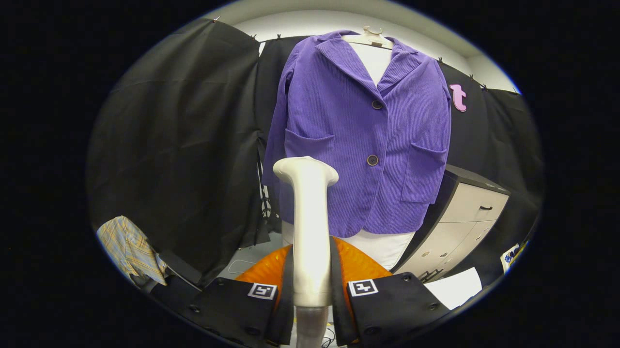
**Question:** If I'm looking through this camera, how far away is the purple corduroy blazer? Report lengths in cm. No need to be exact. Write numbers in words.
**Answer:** twenty-nine centimetres

